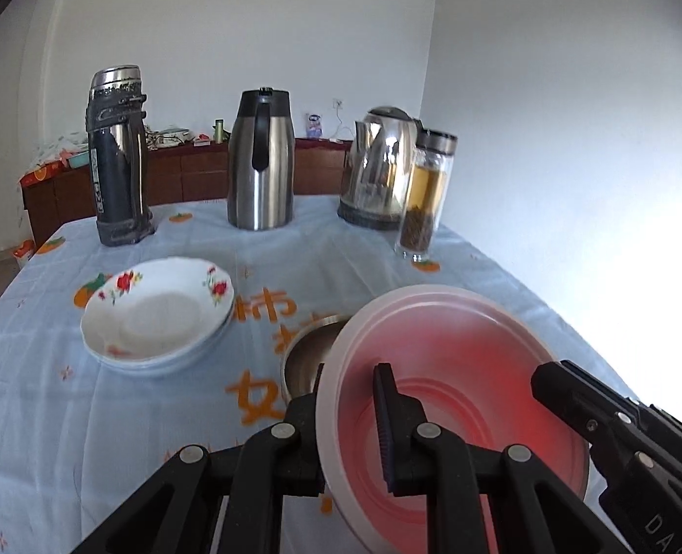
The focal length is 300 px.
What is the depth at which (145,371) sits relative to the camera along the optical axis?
208 millimetres

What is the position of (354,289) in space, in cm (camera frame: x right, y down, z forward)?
(1.8, 1.6, 39.9)

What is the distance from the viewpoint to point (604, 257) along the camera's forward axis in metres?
1.088

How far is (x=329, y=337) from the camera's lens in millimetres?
240

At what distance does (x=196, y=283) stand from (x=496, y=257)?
1.982 meters

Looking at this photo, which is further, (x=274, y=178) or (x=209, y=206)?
(x=209, y=206)

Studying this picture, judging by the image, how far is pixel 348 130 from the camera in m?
2.430

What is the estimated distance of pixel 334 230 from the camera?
568mm

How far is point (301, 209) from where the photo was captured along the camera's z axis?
647 millimetres

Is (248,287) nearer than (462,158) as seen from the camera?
Yes

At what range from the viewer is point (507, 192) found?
169.6cm

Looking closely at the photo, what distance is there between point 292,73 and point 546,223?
7.106ft

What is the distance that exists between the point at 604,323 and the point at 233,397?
66.78 inches

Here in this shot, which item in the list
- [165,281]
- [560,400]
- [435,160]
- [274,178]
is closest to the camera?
[560,400]

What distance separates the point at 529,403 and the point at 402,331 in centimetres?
7.6

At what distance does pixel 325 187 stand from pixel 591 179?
1.836 meters

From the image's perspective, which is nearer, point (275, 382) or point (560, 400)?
point (560, 400)

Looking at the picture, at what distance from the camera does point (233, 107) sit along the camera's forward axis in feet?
6.693

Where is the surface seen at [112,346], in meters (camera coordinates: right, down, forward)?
(-0.219, 0.062, 0.220)

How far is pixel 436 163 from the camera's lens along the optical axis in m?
0.423

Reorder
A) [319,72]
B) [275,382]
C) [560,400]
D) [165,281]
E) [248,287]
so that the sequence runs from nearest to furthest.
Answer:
[560,400]
[275,382]
[165,281]
[248,287]
[319,72]

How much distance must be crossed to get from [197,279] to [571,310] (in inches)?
69.08

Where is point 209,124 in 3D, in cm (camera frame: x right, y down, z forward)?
(-106.8, -124.8, 205.7)
